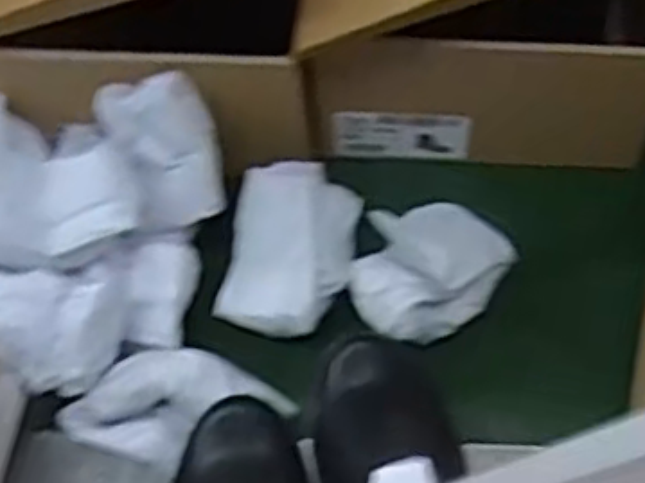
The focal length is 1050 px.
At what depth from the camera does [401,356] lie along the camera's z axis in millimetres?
730

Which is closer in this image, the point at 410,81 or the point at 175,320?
the point at 175,320

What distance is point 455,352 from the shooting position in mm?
732

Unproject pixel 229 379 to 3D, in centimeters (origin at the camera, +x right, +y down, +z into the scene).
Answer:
(-6.0, 9.0, 68.4)

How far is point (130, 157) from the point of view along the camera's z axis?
0.735m

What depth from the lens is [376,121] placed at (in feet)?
2.663

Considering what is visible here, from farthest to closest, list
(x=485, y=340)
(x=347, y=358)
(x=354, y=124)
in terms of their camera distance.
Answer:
1. (x=354, y=124)
2. (x=485, y=340)
3. (x=347, y=358)

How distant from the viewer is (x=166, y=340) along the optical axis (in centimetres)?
70.3

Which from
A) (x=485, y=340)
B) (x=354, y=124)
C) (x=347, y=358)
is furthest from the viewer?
(x=354, y=124)

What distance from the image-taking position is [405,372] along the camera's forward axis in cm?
72.5

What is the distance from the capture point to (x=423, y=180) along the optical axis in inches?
33.93

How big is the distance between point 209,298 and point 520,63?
0.284m

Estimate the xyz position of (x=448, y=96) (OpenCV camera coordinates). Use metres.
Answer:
(0.094, -0.108, 0.795)

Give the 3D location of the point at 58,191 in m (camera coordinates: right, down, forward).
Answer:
(-0.169, -0.031, 0.698)

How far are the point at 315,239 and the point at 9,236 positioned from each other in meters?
0.197

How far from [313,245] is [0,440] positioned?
0.235 metres

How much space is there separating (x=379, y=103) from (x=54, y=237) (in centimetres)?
26.0

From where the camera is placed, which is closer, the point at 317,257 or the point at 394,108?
the point at 317,257

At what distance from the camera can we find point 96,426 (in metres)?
0.681

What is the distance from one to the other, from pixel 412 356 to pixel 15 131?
0.330m

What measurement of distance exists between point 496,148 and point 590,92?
8.4 cm

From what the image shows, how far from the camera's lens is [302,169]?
29.73 inches
